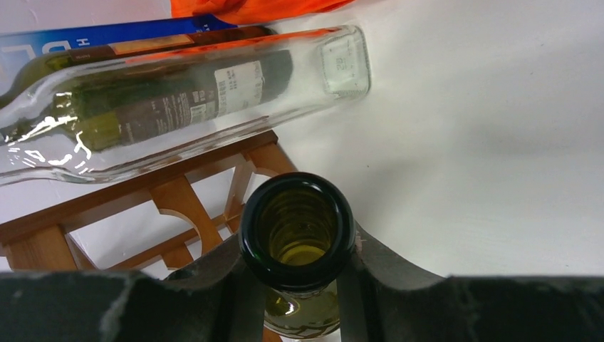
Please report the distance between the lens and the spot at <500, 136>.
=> 176 mm
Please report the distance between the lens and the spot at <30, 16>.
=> 394 mm
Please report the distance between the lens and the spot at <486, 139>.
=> 183 mm
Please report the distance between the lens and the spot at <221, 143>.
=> 192 mm
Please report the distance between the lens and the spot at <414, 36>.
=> 193 mm
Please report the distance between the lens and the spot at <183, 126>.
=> 163 mm
